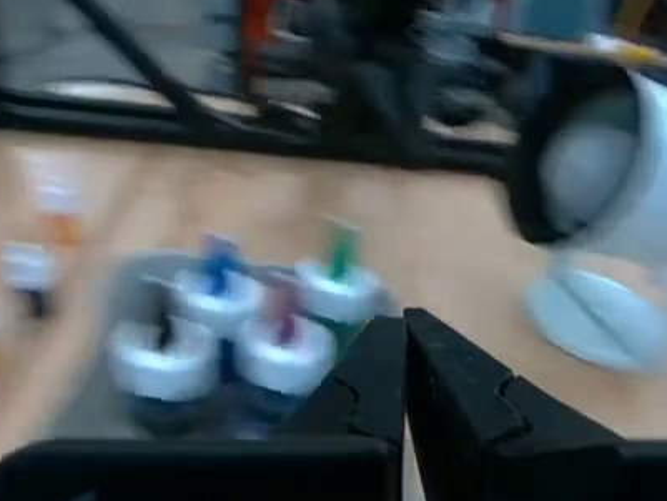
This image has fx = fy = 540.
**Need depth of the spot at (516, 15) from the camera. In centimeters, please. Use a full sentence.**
The camera is separated from the spot at (516, 15) by 197.0 centimeters.

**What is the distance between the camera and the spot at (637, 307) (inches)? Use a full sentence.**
The spot at (637, 307) sits 15.3 inches from the camera.

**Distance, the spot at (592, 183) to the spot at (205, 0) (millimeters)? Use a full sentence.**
The straight-line distance between the spot at (592, 183) and the spot at (205, 0) is 2453 millimeters.

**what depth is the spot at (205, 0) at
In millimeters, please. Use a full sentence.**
The spot at (205, 0) lies at roughly 2387 millimeters from the camera.

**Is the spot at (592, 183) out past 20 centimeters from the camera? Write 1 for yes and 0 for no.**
1

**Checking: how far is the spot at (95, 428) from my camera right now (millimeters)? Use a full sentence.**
The depth of the spot at (95, 428) is 269 millimeters.

